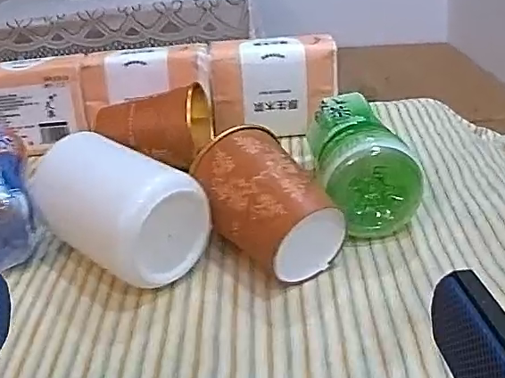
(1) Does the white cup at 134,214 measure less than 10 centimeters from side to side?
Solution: yep
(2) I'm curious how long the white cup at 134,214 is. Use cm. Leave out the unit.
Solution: 11.4
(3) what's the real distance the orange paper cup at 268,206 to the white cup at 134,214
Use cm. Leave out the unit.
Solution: 7.3
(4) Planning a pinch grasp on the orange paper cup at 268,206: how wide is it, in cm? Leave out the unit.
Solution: 6.0
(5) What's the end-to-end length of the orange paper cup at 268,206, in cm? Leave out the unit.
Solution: 10.2
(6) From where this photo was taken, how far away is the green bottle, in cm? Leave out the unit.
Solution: 32.4
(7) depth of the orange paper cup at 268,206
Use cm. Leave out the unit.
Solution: 29.8
